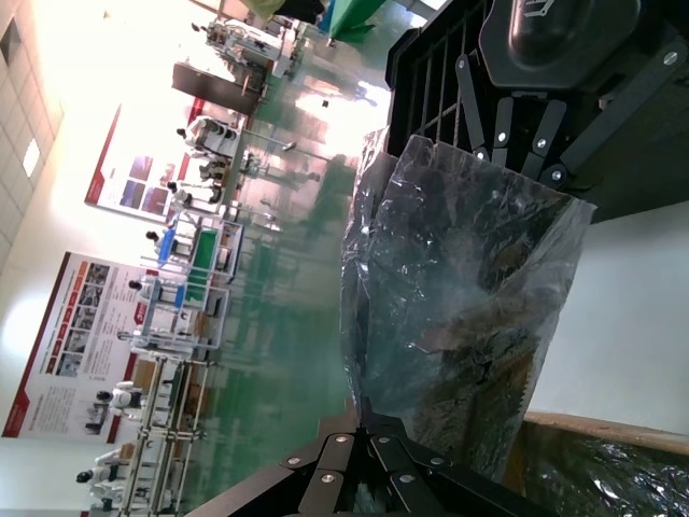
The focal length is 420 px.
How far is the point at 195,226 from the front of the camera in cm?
618.7

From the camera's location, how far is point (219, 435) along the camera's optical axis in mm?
5119

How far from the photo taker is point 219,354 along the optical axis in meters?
6.215

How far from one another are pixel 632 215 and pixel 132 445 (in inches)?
261.84

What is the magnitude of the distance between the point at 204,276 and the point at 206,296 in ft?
1.017

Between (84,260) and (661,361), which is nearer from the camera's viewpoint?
(661,361)

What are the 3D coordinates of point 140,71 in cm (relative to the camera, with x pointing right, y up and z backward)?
(-329.5, 302.8, -685.5)

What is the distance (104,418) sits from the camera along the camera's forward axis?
6.028m

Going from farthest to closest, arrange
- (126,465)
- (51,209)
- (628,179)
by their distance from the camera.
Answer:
(51,209)
(126,465)
(628,179)

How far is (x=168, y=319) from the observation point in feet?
20.475

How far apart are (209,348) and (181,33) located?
486.4 cm

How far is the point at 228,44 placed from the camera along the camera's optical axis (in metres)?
5.446

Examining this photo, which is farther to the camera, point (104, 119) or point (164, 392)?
point (104, 119)

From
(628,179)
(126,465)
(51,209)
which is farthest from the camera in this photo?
(51,209)

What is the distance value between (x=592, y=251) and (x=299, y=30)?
6.448 metres

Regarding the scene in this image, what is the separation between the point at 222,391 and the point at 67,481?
100.08 inches

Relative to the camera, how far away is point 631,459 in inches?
13.88

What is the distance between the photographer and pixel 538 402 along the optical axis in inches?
18.79

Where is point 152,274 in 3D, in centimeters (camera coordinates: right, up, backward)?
(-292.7, -27.0, -650.7)

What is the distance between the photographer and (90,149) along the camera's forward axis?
6.509 m

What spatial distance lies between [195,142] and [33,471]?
195.00 inches

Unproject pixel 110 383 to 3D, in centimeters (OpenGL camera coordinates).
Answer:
(-338.6, -186.3, -613.0)
